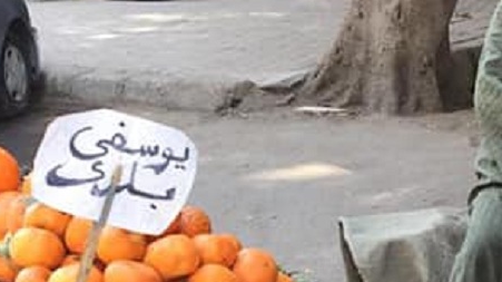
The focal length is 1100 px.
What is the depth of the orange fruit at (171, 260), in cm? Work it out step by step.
Opposite edges: (143, 259), (200, 259)
Actual span ≈ 12.1 cm
Apparent span = 200 − 143 = 57 px
Distance from the camera = focal length × actual span / apparent span = 1100 × 12.1 / 57 = 233.5 cm
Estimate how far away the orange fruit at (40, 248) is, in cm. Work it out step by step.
Opposite edges: (8, 248), (65, 248)
Actual span ≈ 12.3 cm
Apparent span = 65 − 8 = 57 px
Distance from the camera = focal length × actual span / apparent span = 1100 × 12.3 / 57 = 237.4 cm
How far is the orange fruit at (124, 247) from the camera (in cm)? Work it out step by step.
Opposite edges: (97, 245), (146, 245)
Actual span ≈ 10.5 cm
Apparent span = 146 − 97 = 49 px
Distance from the camera = focal length × actual span / apparent span = 1100 × 10.5 / 49 = 235.7 cm
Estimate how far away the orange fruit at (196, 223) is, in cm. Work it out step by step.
Opposite edges: (175, 222), (211, 222)
Actual span ≈ 8.3 cm
Apparent span = 211 − 175 = 36 px
Distance from the camera = focal length × actual span / apparent span = 1100 × 8.3 / 36 = 253.6 cm
